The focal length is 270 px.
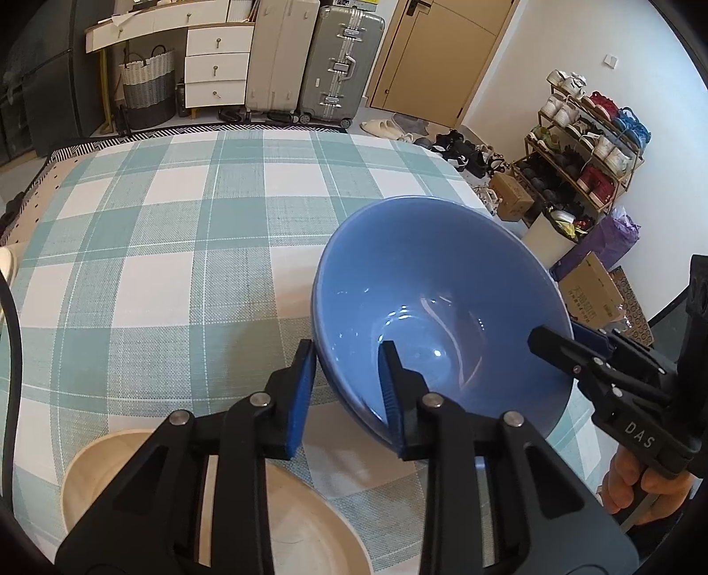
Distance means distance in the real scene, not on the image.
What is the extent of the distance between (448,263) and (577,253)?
1.60 m

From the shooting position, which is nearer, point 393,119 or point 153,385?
point 153,385

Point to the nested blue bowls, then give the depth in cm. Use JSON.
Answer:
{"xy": [438, 310], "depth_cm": 23.0}

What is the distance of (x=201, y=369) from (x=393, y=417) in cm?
18.5

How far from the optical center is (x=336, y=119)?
5.463 ft

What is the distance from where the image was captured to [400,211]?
0.20 m

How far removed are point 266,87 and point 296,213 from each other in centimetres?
159.6

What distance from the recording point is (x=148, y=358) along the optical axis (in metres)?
0.19

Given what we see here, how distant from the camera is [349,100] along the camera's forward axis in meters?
1.54

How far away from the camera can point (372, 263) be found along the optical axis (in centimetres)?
19.8

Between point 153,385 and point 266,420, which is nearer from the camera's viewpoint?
point 266,420

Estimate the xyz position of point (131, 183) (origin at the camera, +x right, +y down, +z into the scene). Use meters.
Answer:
(-0.326, -0.143, 0.294)

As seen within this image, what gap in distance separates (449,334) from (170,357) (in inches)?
9.78

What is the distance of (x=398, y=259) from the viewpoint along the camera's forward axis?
0.21 meters

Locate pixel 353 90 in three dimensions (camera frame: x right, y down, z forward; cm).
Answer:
(3.9, -123.2, 147.7)

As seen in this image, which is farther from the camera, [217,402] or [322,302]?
[217,402]

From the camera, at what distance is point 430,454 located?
0.07 metres

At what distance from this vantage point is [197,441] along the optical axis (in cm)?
6.5
